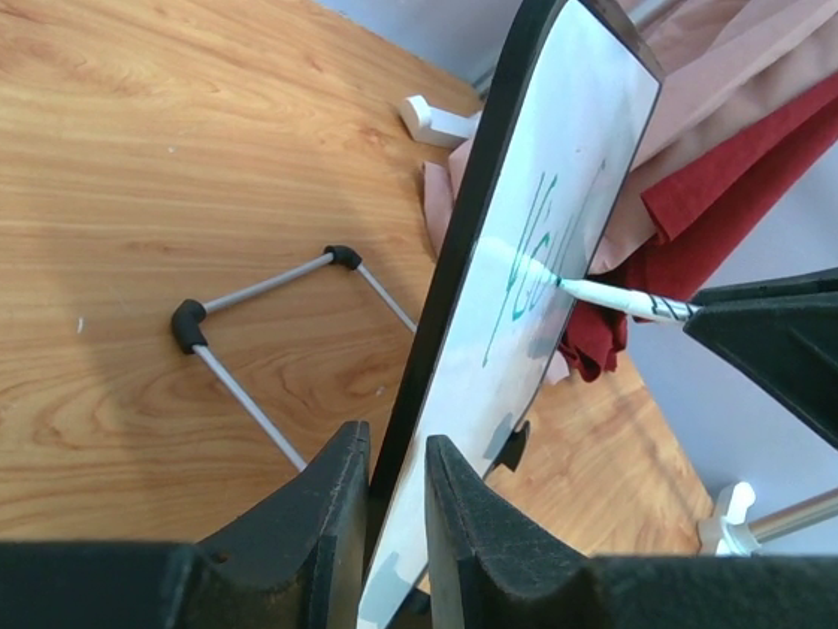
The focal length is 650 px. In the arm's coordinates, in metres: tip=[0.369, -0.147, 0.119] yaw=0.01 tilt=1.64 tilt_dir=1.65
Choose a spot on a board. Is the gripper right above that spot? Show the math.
Board: at (565, 30)
Where the gripper would land: (395, 442)
Error right in the image ≈ -0.036 m, after correcting for the viewing angle (in raw pixels, the point is right of the landing spot)
Error up in the image ≈ 0.024 m
Image right, in the arm's axes = (cos(yaw), sin(yaw)) = (cos(0.01), sin(0.01)) = (1.000, 0.010)
Image up, in the arm's axes = (-sin(yaw), cos(yaw)) = (-0.010, 1.000)
Move = error right × image right + error up × image up = -0.036 × (1.000, 0.010) + 0.024 × (-0.010, 1.000) = (-0.036, 0.024) m
Goal = tip + move = (0.369, -0.147) + (-0.036, 0.024) = (0.333, -0.123) m
Length of the move = √((-0.036)² + 0.024²) = 0.043 m
Lined up (within 0.02 m)? 0.043 ≥ 0.02, so no
